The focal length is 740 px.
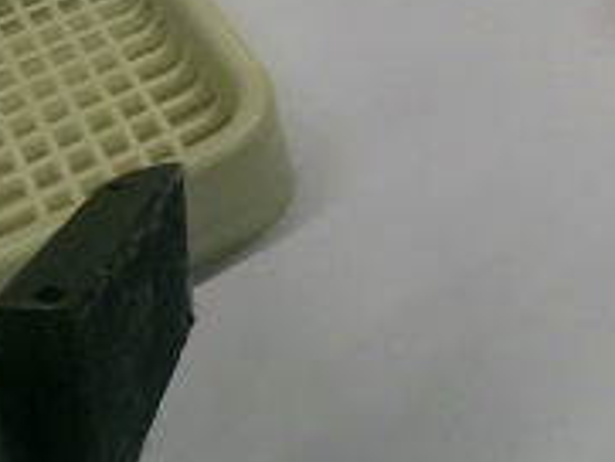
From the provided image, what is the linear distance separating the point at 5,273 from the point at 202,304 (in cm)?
4.4

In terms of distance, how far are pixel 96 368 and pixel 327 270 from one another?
11.0cm

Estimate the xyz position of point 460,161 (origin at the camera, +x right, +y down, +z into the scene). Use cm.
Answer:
(4.1, -1.9, 19.3)

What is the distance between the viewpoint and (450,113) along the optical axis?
20.2 cm

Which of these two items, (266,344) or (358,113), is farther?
(358,113)

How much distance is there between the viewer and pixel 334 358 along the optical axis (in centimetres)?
16.7

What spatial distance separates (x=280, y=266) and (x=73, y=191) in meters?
0.052

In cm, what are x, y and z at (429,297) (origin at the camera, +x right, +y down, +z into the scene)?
(2.9, 1.5, 17.3)

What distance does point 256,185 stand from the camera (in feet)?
0.567

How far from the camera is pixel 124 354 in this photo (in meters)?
0.079

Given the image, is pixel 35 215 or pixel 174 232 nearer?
pixel 174 232

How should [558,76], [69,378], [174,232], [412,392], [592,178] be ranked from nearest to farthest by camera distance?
[69,378] → [174,232] → [412,392] → [592,178] → [558,76]

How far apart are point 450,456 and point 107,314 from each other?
0.100 metres

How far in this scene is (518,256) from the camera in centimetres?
17.6

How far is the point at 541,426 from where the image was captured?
15.4 centimetres

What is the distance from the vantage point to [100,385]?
7.3 cm

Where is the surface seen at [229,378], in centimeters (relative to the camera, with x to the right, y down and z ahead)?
(-1.7, 3.2, 16.6)

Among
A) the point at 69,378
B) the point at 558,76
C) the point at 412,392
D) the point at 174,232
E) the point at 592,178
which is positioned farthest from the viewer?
the point at 558,76

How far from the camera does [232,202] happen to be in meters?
0.172

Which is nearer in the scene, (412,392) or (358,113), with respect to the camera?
(412,392)

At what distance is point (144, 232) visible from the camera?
0.084m

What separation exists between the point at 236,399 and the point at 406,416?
3.7 cm

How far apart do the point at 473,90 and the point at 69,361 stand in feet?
0.533
